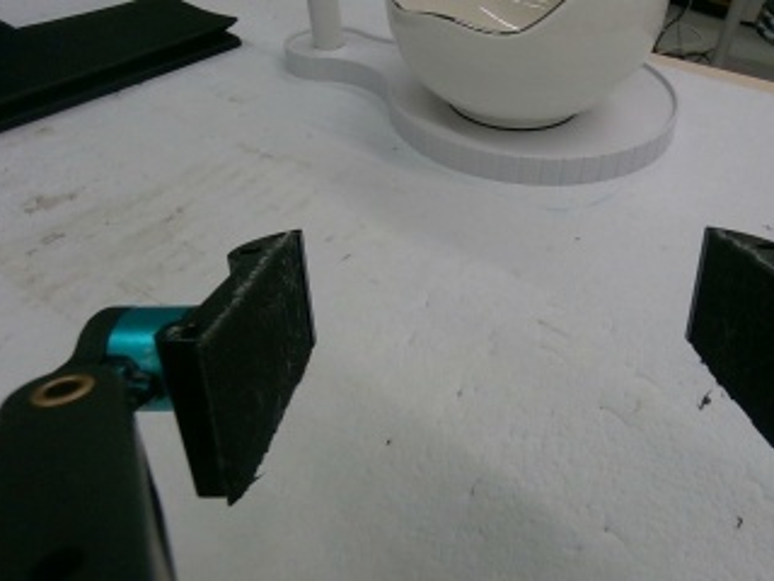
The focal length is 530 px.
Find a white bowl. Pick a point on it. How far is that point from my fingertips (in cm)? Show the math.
Where the fingertips would meet: pixel (500, 330), depth ≈ 11.2 cm
White bowl: pixel (521, 61), depth ≈ 22.0 cm
Ahead = object depth − fingertip depth = 22.0 − 11.2 = 10.8 cm
Right of the fingertips ≈ 1.8 cm
Down from the fingertips ≈ -10.5 cm
Total distance = √(ahead² + right² + down²) = √(10.8² + 1.8² + (-10.5)²) = 15.2 cm
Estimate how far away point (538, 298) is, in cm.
20.1
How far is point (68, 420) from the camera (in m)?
0.060
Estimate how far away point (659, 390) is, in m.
0.171
